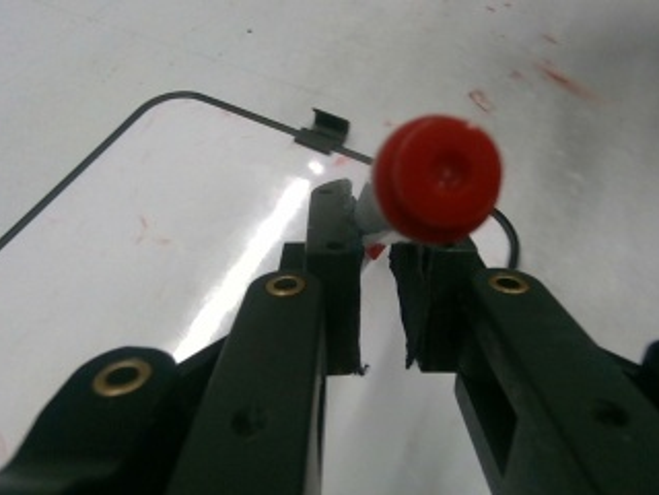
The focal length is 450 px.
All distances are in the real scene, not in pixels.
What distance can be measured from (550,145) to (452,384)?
117 millimetres

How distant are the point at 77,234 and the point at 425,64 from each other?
0.167 m

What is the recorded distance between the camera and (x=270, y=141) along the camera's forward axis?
18.1 centimetres

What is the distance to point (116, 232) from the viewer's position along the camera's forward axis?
157 millimetres

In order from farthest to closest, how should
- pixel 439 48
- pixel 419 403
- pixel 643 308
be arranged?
pixel 439 48
pixel 643 308
pixel 419 403

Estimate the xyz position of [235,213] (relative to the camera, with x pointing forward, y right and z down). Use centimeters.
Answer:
(16.3, -3.4, -1.2)

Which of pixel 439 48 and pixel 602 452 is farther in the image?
pixel 439 48

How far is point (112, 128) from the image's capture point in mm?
186

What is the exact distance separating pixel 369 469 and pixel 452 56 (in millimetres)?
189

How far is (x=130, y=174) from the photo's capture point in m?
0.171

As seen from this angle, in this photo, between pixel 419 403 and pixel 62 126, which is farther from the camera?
pixel 62 126

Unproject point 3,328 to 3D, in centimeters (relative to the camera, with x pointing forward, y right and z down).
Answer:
(13.8, -9.9, 2.5)

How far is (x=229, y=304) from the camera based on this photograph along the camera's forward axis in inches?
5.66

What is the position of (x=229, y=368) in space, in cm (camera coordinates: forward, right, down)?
(5.5, -1.2, 1.5)

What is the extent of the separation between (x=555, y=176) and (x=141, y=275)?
0.530 ft

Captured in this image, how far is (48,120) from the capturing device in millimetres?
188

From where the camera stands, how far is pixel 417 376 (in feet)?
0.435

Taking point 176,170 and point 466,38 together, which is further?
point 466,38

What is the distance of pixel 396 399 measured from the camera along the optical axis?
129 millimetres

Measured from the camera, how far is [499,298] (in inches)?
2.67

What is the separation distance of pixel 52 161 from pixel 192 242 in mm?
72

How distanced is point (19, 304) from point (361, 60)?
171 mm

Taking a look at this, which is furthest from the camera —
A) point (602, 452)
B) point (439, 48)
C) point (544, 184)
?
point (439, 48)
